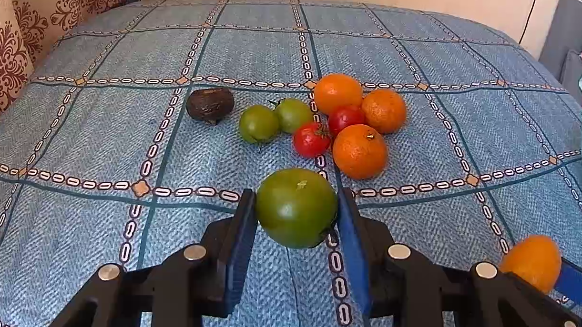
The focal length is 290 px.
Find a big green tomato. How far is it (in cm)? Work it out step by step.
Pixel: (296, 206)
Opposite edges: (255, 203), (336, 213)
Size in the image = sqrt((336 - 255)**2 + (213 - 203)**2) = 82 px
Actual size ~ 3.2 cm
Depth = focal length * actual size / size in the image = 290 * 3.2 / 82 = 11.3 cm
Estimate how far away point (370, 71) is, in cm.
31.4
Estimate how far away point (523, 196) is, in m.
0.19
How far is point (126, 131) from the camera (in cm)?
21.9
